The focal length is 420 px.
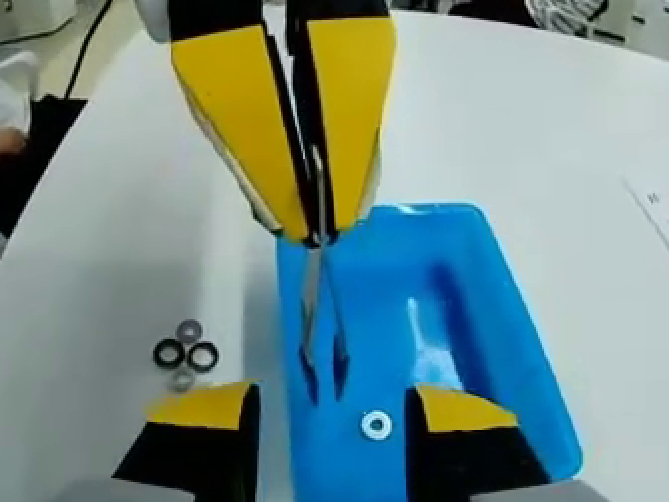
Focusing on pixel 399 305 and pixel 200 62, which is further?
pixel 399 305

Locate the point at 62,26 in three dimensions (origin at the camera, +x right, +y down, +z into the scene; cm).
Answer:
(-214.3, -166.8, 243.2)

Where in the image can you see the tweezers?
[309, 311]

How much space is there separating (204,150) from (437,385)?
10.49 inches

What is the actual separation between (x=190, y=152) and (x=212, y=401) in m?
0.294

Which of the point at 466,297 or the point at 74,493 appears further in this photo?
the point at 466,297

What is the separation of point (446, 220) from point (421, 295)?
0.051m

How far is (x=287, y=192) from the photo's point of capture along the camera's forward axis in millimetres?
82

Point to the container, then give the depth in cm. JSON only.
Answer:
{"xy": [484, 311], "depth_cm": 23.1}

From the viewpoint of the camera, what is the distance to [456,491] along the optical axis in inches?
2.63

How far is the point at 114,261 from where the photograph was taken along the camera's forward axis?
26.3cm

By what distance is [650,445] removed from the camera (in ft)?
0.631

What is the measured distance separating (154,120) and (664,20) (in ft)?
10.648

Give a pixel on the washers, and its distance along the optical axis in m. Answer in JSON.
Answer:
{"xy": [186, 355], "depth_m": 0.227}

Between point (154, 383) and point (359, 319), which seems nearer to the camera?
point (154, 383)

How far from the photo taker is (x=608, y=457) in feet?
0.628

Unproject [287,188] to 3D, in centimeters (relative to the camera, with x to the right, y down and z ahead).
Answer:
(-0.9, -1.2, 8.1)

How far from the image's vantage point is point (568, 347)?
24.3 cm

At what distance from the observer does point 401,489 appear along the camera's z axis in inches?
7.31

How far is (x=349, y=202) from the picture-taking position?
3.33 inches
